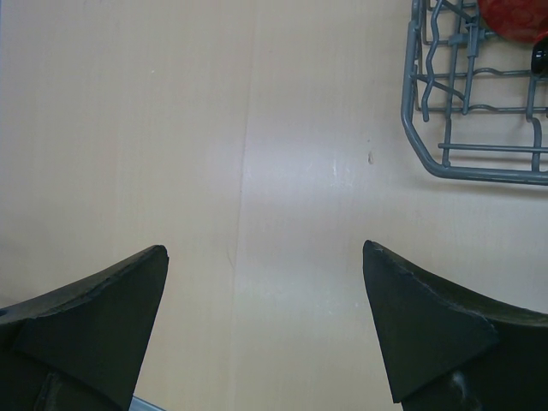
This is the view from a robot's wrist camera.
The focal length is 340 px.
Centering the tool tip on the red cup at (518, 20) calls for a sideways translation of 178 millimetres to the right.
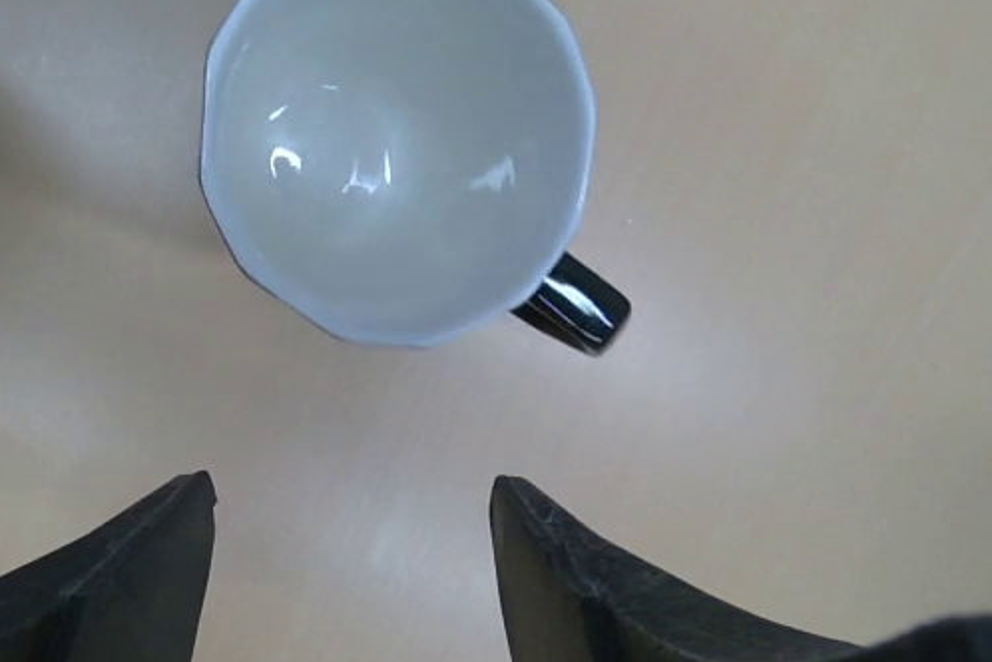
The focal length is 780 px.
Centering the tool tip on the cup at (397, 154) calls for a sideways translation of 11 millimetres to the right.
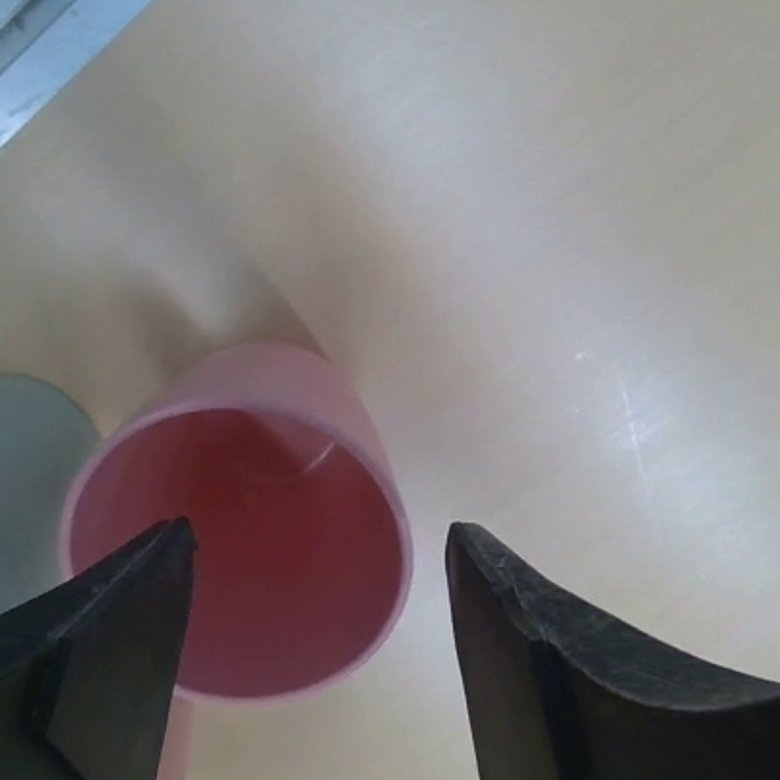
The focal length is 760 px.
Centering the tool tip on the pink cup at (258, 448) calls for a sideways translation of 25 millimetres to the left.
